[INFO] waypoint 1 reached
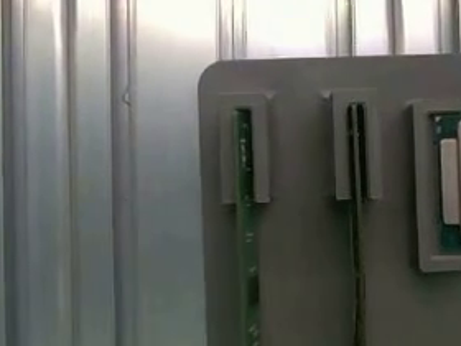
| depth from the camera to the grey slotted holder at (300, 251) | 9 inches |
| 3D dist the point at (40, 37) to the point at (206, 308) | 5 inches |
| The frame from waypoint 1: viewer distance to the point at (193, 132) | 9 inches |
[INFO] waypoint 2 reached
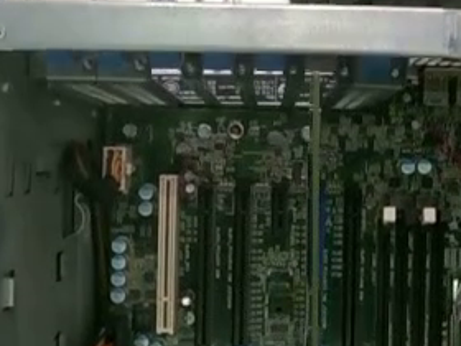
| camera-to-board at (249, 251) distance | 14 inches |
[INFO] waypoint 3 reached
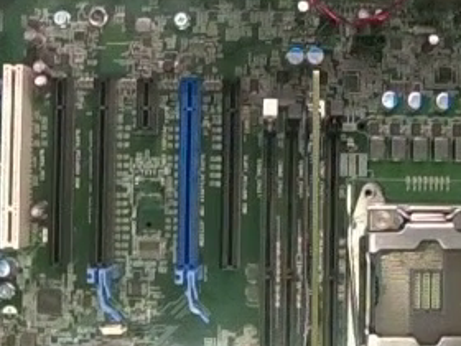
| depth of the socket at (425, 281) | 12 inches |
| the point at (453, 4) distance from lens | 12 inches |
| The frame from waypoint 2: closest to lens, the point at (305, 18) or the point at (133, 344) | the point at (305, 18) |
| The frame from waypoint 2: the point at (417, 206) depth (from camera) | 14 inches |
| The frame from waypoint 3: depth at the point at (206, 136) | 12 inches |
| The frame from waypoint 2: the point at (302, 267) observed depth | 14 inches |
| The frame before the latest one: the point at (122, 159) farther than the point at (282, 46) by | 5 inches |
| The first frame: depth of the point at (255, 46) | 9 inches |
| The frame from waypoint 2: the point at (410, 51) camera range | 8 inches |
